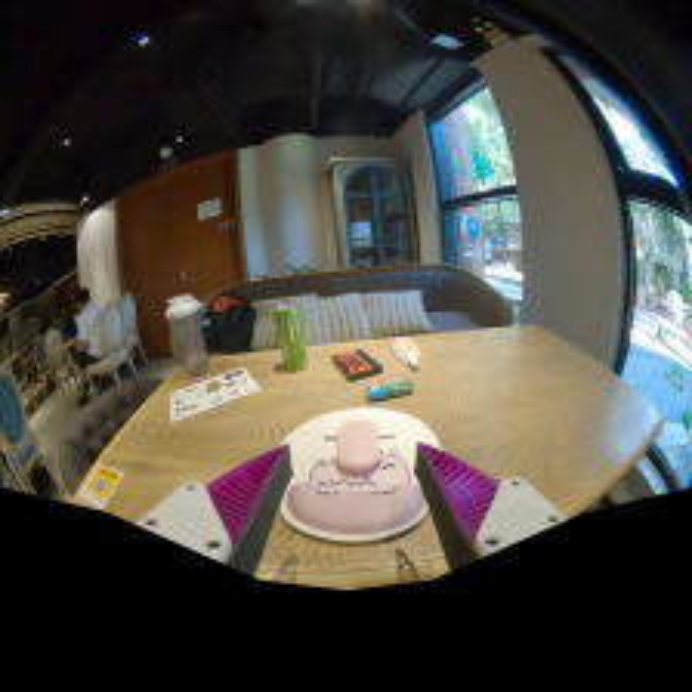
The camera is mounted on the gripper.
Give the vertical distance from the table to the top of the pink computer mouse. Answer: Its top is 2.1cm up.
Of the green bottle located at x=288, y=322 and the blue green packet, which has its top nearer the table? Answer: It's the blue green packet.
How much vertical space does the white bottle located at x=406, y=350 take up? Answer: Its top is 2.0cm up.
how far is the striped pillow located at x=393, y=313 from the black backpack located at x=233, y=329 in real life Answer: Looks like 88.3cm.
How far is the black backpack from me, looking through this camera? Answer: I'd say 140.9cm.
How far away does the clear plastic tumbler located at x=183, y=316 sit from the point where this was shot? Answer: I'd say 58.4cm.
